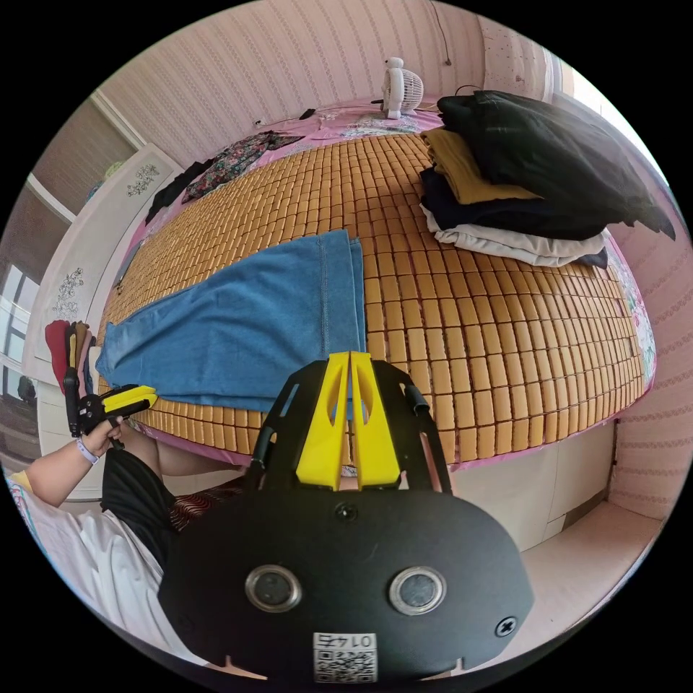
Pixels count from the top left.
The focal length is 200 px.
The point at (261, 336): less than 60 cm from camera? Write 1 for yes and 0 for no.
1
Give me the range from the camera to the point at (247, 268). Tell me briefly.
Looks like 29.0 cm.
how much further is the point at (224, 298) than the point at (487, 410) from the cam
Answer in a sentence.
I'd say 11.8 cm.
The point at (279, 328): more than 10 cm from the lens or not? Write 1 for yes and 0 for no.
1
